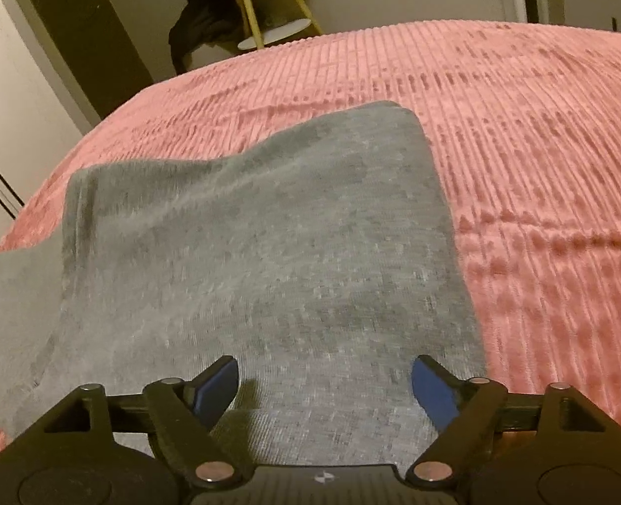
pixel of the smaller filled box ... not in the image
the spot at pixel (567, 216) z-depth ... 17.3 cm
pink ribbed bedspread pixel ... (567, 179)
